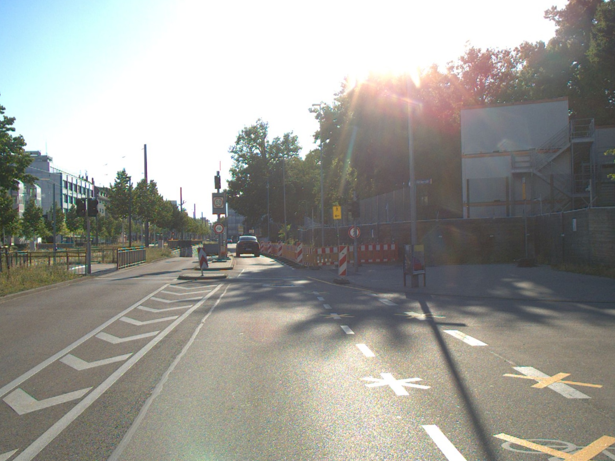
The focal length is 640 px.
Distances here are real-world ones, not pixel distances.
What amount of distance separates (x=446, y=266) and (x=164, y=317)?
1931 centimetres

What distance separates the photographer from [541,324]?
1176 centimetres

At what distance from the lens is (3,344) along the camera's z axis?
9533mm

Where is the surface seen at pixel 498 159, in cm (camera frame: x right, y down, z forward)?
(1141, -407, 3873)

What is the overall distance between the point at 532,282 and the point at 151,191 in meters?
47.8

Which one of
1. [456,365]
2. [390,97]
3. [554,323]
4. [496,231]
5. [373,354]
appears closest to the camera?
[456,365]

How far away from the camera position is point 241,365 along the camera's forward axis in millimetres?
7800

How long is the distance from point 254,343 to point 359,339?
1.62 m

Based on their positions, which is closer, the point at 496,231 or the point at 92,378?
the point at 92,378

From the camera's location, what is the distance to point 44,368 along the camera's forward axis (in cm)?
767

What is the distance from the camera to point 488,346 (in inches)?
349

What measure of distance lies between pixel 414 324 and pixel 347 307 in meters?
3.34

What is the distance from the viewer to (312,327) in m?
11.0

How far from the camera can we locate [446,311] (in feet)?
43.9

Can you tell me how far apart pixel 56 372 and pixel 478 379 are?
4752mm

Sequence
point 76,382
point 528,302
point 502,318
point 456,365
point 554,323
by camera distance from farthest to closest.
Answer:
point 528,302
point 502,318
point 554,323
point 456,365
point 76,382

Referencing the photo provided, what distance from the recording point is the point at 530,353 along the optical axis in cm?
843

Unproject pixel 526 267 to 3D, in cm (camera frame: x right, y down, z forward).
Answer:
(906, 144, 2681)

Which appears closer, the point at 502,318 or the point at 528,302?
the point at 502,318

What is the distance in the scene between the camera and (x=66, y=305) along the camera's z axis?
14.8 meters

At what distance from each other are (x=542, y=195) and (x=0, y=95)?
24342mm

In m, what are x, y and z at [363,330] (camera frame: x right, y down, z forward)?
(0.92, 1.57, 10.62)
